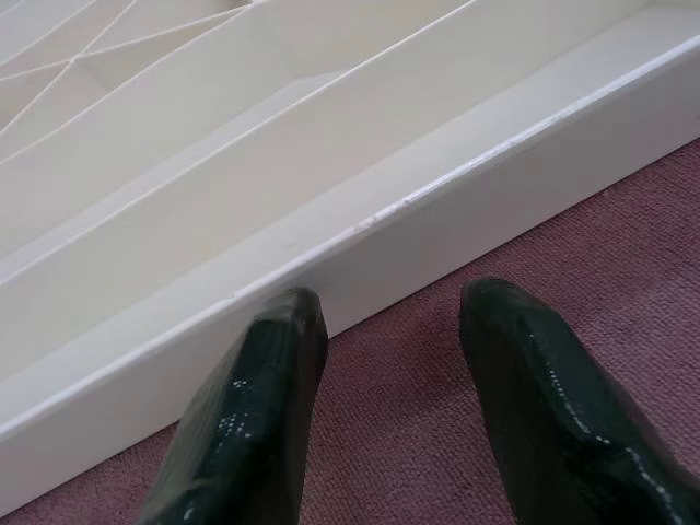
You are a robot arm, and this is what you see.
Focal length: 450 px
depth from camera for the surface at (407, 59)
approx. 13.6 cm
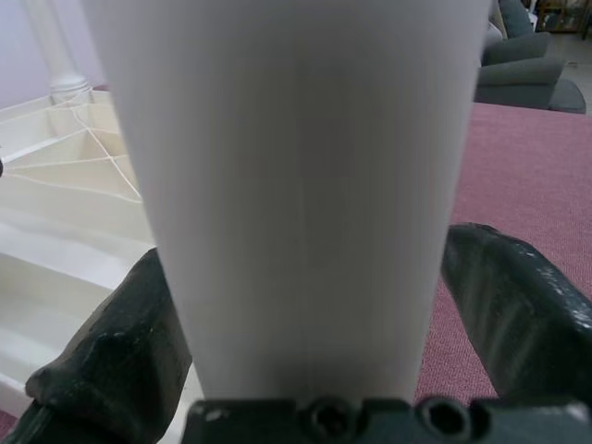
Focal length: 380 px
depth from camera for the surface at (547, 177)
approx. 32.8 cm
